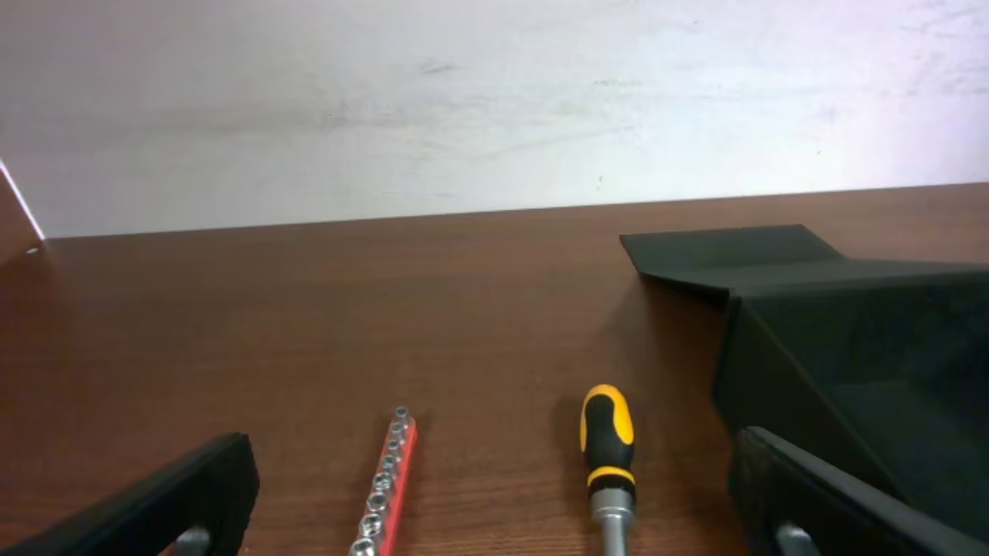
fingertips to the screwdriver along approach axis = 15.3 cm
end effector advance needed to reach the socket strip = 10.5 cm
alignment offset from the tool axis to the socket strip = Left: 5.7 cm and down: 14.4 cm
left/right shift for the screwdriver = Right: 6.4 cm
